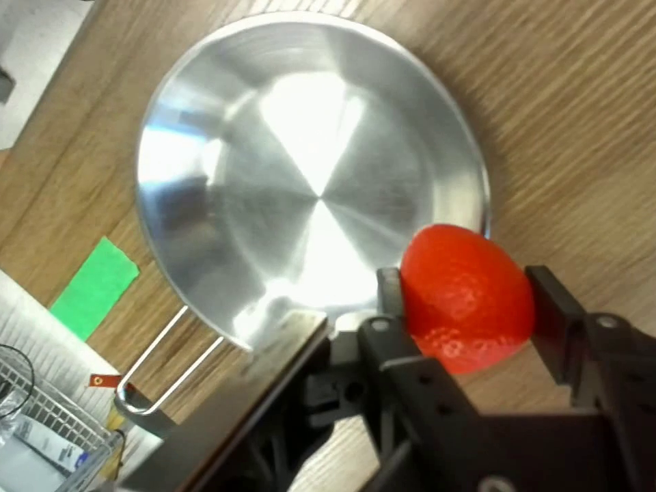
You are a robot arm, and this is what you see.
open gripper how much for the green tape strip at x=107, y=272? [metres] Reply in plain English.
The green tape strip at x=107, y=272 is approximately 0.024 metres in width.
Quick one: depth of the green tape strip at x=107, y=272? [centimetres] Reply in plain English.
Measured from the camera, the green tape strip at x=107, y=272 is 24.5 centimetres away.
